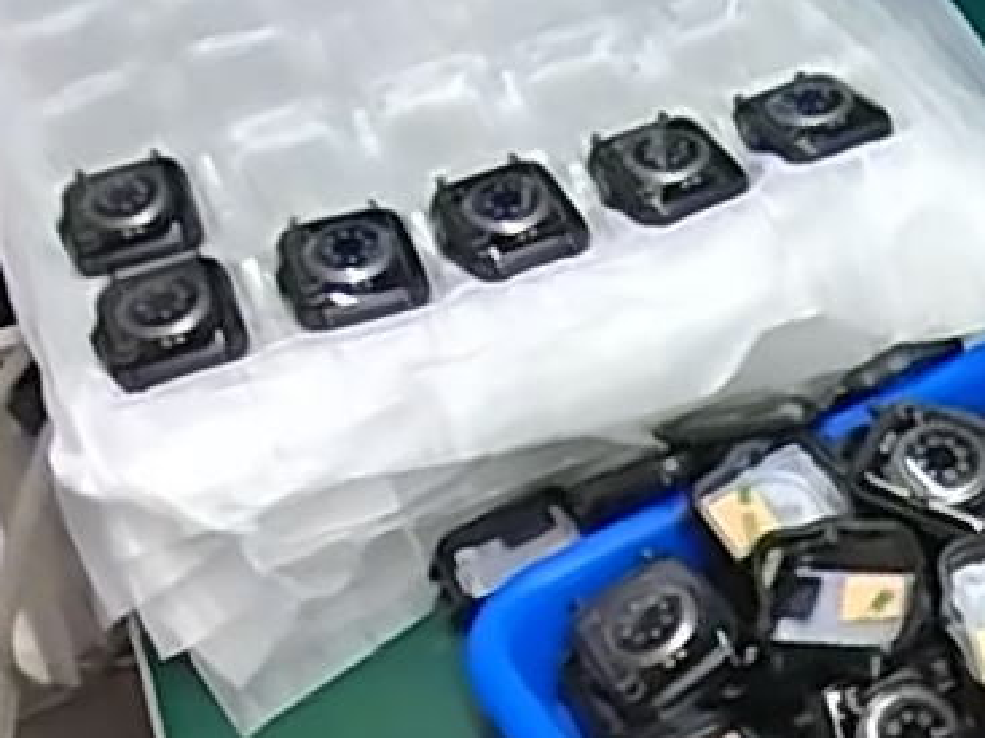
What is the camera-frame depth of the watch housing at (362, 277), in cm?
44.2
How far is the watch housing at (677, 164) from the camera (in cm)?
46.5
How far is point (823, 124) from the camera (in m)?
0.468
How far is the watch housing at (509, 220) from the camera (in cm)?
45.3
